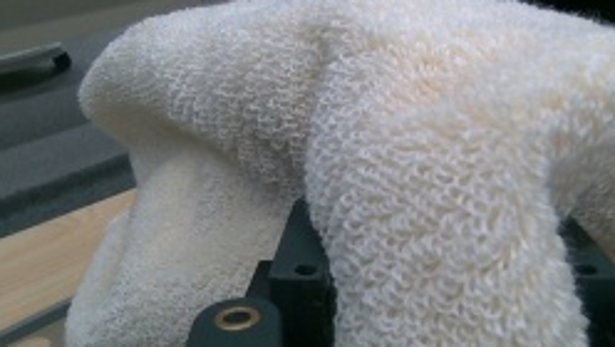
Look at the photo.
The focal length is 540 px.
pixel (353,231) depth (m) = 0.080
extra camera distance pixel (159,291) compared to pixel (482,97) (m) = 0.048
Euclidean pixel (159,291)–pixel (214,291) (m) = 0.014
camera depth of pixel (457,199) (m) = 0.074
